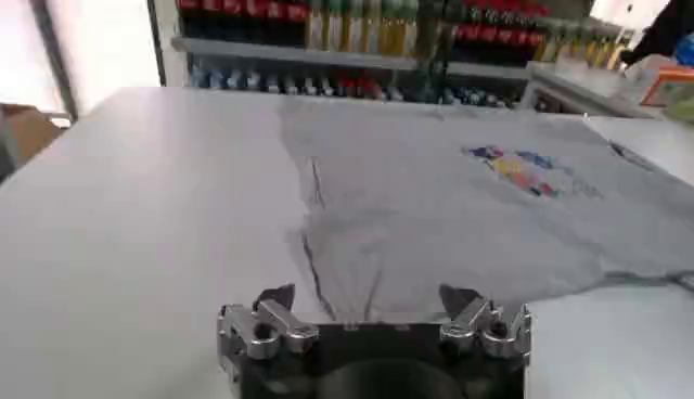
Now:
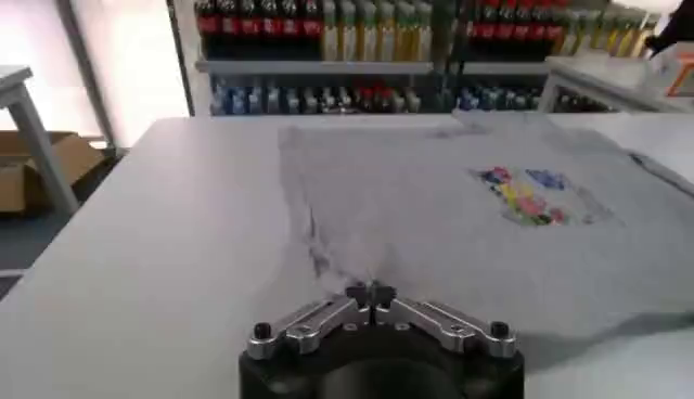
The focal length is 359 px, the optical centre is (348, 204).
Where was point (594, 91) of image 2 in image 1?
[572, 98]
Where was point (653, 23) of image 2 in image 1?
[627, 38]
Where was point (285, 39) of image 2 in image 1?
[269, 23]
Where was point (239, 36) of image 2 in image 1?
[220, 15]
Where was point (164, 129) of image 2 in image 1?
[130, 97]
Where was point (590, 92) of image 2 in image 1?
[568, 99]
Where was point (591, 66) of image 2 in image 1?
[570, 73]
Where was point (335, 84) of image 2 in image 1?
[317, 74]
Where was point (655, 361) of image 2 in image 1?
[643, 351]
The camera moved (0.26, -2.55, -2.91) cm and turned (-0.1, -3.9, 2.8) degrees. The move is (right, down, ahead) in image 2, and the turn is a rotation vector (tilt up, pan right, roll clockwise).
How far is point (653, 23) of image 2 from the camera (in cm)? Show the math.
Same point in image 1: (627, 38)
Lens distortion: small
With the camera's turn undone = (627, 38) rotated by (0.1, 3.9, -2.8) degrees = (660, 13)
Disparity in y = 13 - 23 = -10 px
Pixels from centre = 13 - 204 = -191 px
Depth = (focal length * move down - pixels from centre * move ahead) / disparity = (359 * (-2.55) - (-191) * (-2.91)) / (-10) = (-915.45 - 555.81) / (-10) = -1471.26 / (-10) = 147.1 cm
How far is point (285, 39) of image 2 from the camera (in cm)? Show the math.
Same point in image 1: (269, 23)
Lens distortion: small
With the camera's turn undone = (269, 23) rotated by (0.1, 3.9, -2.8) degrees = (286, 28)
Disparity in y = 28 - 39 = -11 px
Pixels from centre = 28 - 204 = -176 px
Depth = (focal length * move down - pixels from centre * move ahead) / disparity = (359 * (-2.55) - (-176) * (-2.91)) / (-11) = (-915.45 - 512.16) / (-11) = -1427.61 / (-11) = 129.8 cm
